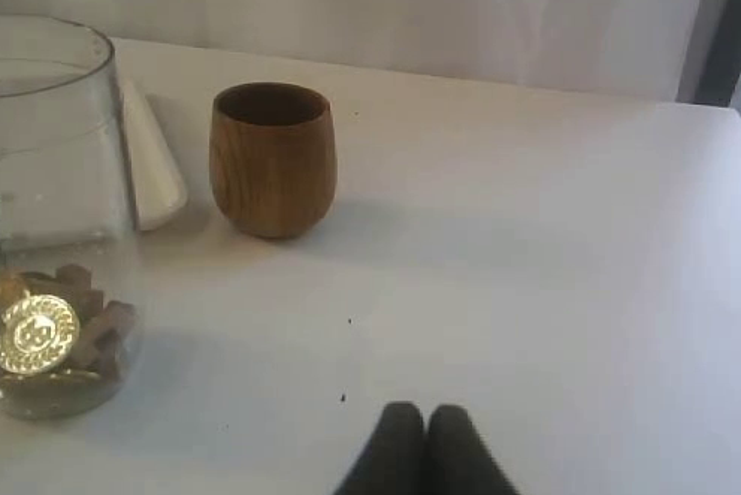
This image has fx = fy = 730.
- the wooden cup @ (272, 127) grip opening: 7.3 cm
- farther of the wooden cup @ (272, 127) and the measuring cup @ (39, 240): The wooden cup
